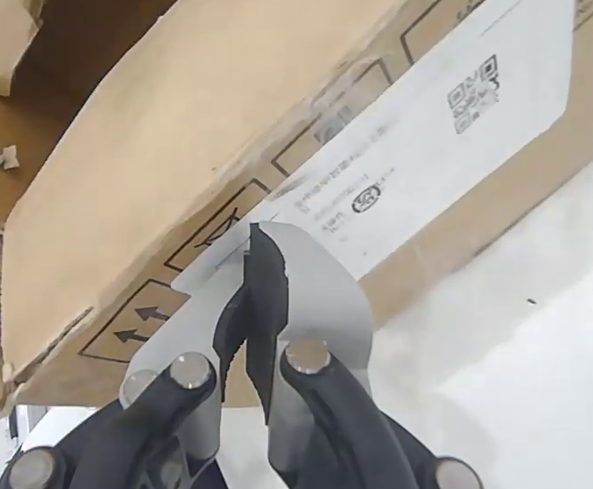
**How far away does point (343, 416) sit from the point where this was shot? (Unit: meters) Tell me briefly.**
From the lens, point (343, 416) is about 0.074 meters away.

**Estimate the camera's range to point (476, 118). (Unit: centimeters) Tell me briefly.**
Measured from the camera, point (476, 118) is 13.7 centimeters away.

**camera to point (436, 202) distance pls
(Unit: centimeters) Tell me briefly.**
In camera coordinates, point (436, 202) has a depth of 16.0 centimeters.

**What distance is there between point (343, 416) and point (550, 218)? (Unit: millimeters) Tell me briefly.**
The 3D distance between point (343, 416) and point (550, 218) comes to 176 millimeters.

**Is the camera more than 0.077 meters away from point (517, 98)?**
yes

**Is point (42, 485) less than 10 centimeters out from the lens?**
yes

